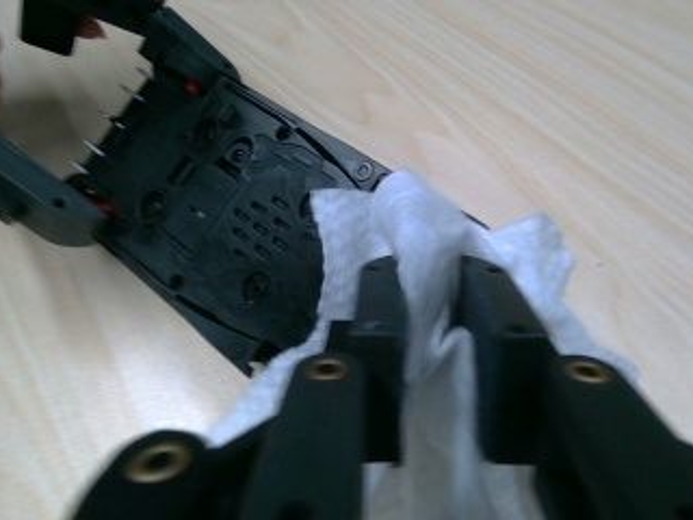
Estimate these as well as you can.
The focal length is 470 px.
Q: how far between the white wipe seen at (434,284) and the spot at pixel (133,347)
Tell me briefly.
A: Roughly 11.3 centimetres.
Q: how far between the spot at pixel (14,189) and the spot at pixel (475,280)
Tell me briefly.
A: Roughly 13.1 centimetres.
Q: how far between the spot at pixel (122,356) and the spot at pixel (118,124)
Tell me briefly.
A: Roughly 7.7 centimetres.
